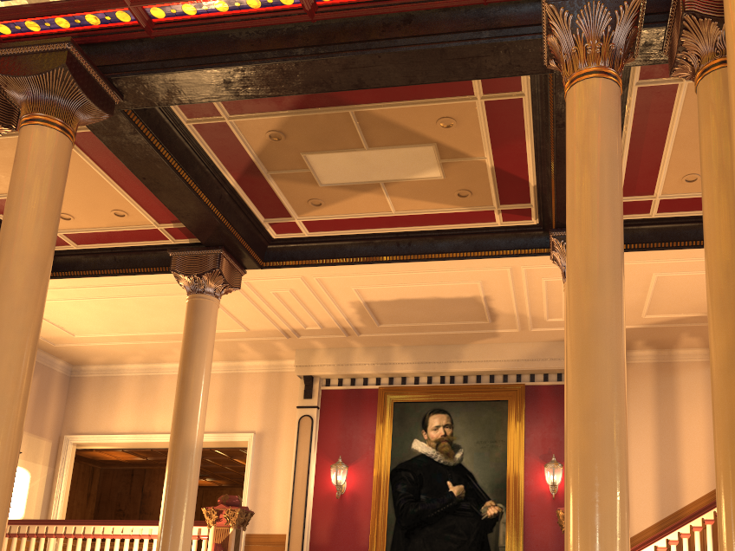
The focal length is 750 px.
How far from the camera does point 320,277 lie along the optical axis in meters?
10.4

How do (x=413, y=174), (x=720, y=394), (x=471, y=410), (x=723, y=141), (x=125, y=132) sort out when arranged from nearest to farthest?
(x=720, y=394) < (x=723, y=141) < (x=125, y=132) < (x=413, y=174) < (x=471, y=410)

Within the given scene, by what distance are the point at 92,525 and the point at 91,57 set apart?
5.78 m

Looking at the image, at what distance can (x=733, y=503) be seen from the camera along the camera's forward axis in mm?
3728

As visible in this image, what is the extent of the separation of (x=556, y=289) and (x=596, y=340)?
6.25 metres

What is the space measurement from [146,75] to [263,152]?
1563 millimetres

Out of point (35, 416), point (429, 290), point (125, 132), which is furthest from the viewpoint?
point (35, 416)

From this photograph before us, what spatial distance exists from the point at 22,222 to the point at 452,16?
330 centimetres

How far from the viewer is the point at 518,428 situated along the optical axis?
39.7 ft

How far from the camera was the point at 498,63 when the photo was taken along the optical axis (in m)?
5.81

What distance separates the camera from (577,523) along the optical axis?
389cm

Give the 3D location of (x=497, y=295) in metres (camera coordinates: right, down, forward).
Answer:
(1.84, 0.28, 10.68)

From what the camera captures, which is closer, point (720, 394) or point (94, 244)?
point (720, 394)

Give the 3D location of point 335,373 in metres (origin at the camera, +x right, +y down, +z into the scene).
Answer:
(-0.54, 1.69, 13.01)

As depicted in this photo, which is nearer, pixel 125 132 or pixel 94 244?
pixel 125 132

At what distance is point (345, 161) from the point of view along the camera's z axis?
7.69m

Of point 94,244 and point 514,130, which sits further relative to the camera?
point 94,244

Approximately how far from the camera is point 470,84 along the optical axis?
21.4 feet

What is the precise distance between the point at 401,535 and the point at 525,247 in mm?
5754

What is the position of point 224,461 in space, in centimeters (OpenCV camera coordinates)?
(-292, 380, 1543)

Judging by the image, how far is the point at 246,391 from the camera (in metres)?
14.0

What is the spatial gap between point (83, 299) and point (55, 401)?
12.4 ft

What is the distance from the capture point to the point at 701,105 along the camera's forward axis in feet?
15.9
